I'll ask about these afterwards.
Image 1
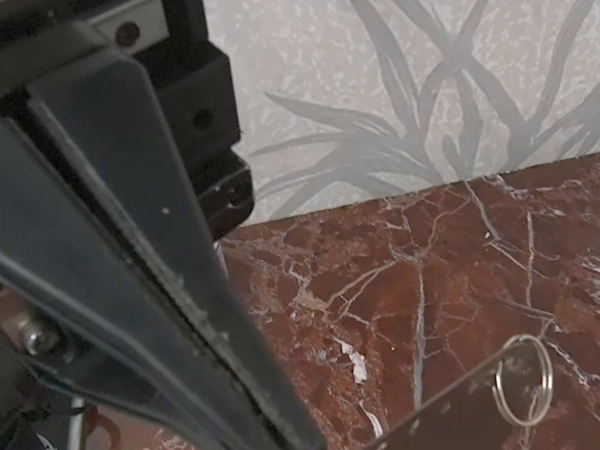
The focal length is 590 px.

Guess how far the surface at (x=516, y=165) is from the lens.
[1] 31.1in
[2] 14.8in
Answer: 1
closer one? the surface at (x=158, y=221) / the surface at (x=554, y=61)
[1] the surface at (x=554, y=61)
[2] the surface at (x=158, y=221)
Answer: 2
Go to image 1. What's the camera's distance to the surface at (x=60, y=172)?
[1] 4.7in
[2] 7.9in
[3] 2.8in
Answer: 1
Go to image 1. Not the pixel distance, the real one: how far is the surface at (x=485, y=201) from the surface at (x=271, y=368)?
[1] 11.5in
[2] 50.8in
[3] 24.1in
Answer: 3
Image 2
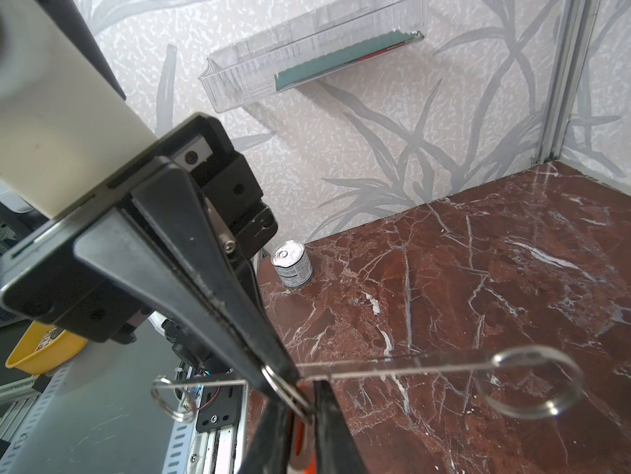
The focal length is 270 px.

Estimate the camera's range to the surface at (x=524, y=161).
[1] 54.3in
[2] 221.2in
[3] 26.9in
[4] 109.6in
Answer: 3
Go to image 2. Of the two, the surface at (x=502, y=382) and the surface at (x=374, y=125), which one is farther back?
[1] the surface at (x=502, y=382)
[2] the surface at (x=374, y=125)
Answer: 2
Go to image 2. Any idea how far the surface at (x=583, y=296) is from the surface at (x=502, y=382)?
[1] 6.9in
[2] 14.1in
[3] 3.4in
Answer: 1
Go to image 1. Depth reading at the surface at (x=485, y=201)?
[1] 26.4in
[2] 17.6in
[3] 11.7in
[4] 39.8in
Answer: 1
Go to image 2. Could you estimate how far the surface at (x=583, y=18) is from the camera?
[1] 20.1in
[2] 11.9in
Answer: 1
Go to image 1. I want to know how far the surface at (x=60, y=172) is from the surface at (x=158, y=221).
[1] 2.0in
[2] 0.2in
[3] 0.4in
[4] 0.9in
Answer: 4
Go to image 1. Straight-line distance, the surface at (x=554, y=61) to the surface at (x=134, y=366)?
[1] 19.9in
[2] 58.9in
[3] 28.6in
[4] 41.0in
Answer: 3
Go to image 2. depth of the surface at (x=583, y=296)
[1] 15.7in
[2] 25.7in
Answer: 1
